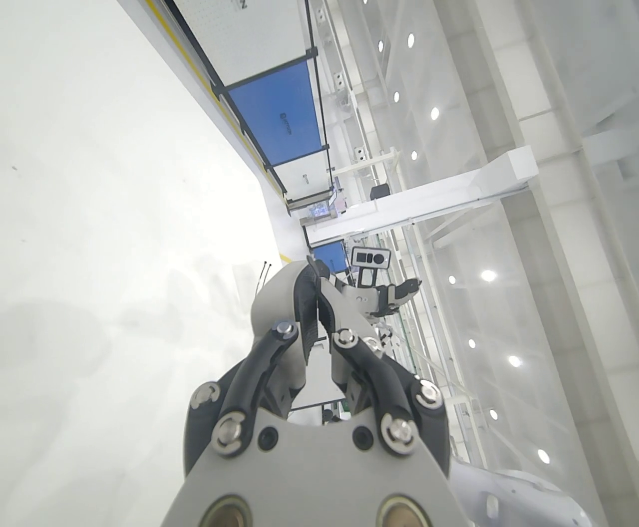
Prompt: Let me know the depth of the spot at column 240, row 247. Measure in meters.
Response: 0.50 metres

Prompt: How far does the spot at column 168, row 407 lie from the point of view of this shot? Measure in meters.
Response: 0.22 metres

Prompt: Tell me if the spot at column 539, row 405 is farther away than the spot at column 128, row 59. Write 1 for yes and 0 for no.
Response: 1

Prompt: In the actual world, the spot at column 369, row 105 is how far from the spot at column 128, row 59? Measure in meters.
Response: 5.82 metres

